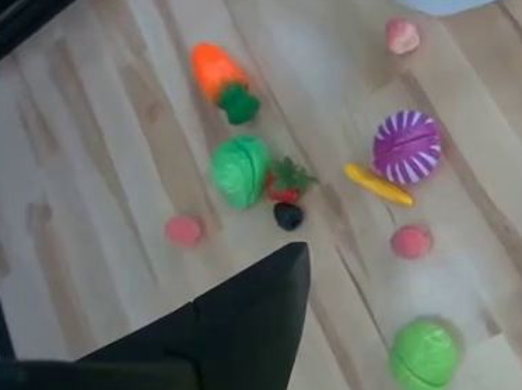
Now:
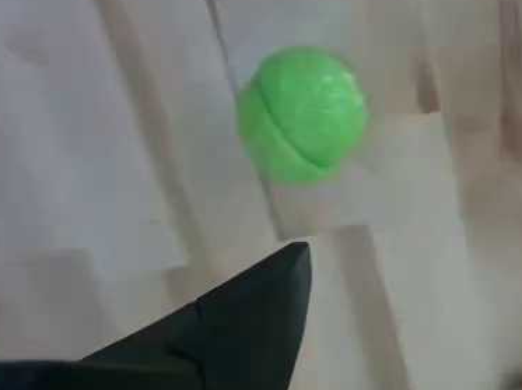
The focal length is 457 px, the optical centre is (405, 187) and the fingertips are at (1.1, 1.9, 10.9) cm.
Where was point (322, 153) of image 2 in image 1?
[436, 378]
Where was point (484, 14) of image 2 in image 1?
[508, 271]
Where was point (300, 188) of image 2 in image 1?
out of view
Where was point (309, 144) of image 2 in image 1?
[427, 375]
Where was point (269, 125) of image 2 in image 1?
[404, 369]
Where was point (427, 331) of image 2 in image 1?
out of view
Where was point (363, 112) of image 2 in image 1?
[453, 349]
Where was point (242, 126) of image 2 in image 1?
[393, 371]
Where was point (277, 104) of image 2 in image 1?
[406, 357]
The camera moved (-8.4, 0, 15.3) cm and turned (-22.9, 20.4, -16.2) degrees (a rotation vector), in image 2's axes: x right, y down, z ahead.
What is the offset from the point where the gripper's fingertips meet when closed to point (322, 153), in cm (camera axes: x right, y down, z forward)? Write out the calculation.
Match in image 1: (436, 378)
Lens distortion: small
Corrected for the turn = (436, 378) rotated by (22.9, -20.4, 16.2) degrees = (245, 168)
Shift in x = 245 - 322 = -77 px
Pixels from centre = 245 - 405 = -160 px
Depth = (focal length * move right - pixels from centre * move ahead) / shift = (457 * (-8.4) - (-160) * 15.3) / (-77) = (-3838.8 - (-2448)) / (-77) = -1390.8 / (-77) = 18.1 cm
Right of the camera = (x - centre x) * depth / focal length = (322 - 405) * 18.1 / 457 = -3.3 cm
Down from the camera = (y - centre y) * depth / focal length = (153 - 187) * 18.1 / 457 = -1.3 cm
Offset = (right, down, depth) - fingertips = (-3.3, -1.3, 18.1) - (1.1, 1.9, 10.9) = (-4.4, -3.2, 7.2) cm
Between the fingers? no
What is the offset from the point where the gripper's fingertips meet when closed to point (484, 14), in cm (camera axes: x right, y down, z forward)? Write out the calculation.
Match in image 1: (508, 271)
Lens distortion: small
Corrected for the turn = (508, 271) rotated by (22.9, -20.4, 16.2) degrees = (342, 88)
Shift in x = 342 - 484 = -142 px
Pixels from centre = 342 - 405 = -63 px
Depth = (focal length * move right - pixels from centre * move ahead) / shift = (457 * (-8.4) - (-63) * 15.3) / (-142) = (-3838.8 - (-963.9)) / (-142) = -2874.9 / (-142) = 20.2 cm
Right of the camera = (x - centre x) * depth / focal length = (484 - 405) * 20.2 / 457 = 3.5 cm
Down from the camera = (y - centre y) * depth / focal length = (14 - 187) * 20.2 / 457 = -7.6 cm
Offset = (right, down, depth) - fingertips = (3.5, -7.6, 20.2) - (1.1, 1.9, 10.9) = (2.4, -9.5, 9.3) cm
Between the fingers? no
